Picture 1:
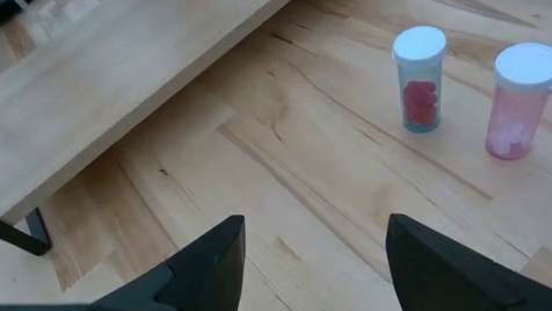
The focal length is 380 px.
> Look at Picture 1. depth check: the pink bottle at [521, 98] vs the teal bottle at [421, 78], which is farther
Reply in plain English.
Of the pink bottle at [521, 98] and the teal bottle at [421, 78], the one with the larger depth is the teal bottle.
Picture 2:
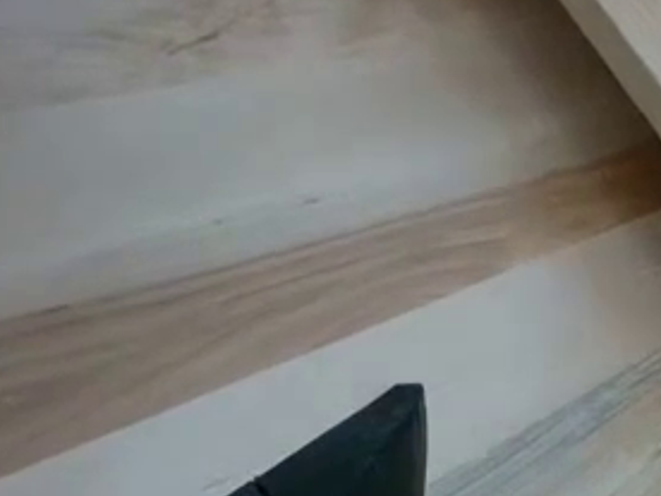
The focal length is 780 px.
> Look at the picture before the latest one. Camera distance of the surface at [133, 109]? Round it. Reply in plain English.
Relative to the camera, the surface at [133, 109] sits at a depth of 27 cm.
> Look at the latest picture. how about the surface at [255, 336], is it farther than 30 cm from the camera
no
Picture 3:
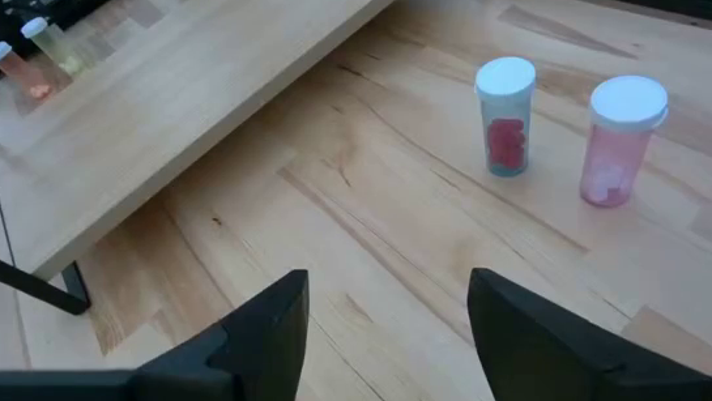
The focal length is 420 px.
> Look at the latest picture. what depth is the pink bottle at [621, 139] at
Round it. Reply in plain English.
The scene depth at the pink bottle at [621, 139] is 18 cm.
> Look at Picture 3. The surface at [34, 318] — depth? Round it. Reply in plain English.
Looking through the camera, the surface at [34, 318] is about 29 cm away.
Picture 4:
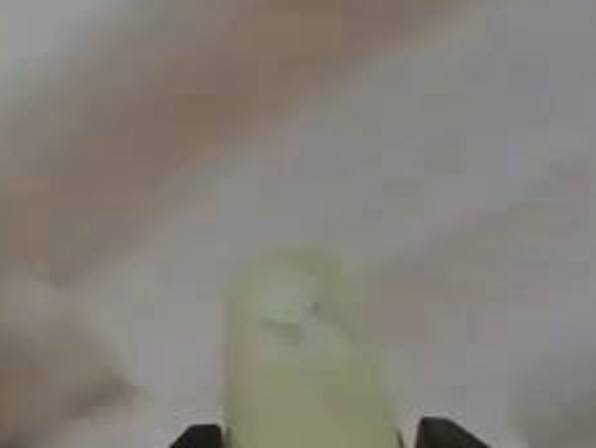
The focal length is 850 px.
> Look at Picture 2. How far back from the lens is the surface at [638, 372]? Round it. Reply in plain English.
The estimated depth of the surface at [638, 372] from the camera is 23 cm.
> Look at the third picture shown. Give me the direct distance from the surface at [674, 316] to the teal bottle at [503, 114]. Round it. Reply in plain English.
The real-world distance between the surface at [674, 316] and the teal bottle at [503, 114] is approximately 11 cm.
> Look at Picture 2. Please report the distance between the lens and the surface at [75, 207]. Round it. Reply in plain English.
The z-distance from the camera to the surface at [75, 207] is 21 cm.
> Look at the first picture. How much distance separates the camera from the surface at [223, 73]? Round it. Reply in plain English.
Along the camera's viewing axis, the surface at [223, 73] is 34 cm out.
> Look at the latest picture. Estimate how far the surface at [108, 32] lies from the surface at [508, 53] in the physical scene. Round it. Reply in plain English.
The surface at [108, 32] lies at a distance from the surface at [508, 53] of about 9 cm.
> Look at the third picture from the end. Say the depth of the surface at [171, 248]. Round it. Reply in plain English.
The camera is separated from the surface at [171, 248] by 21 cm.
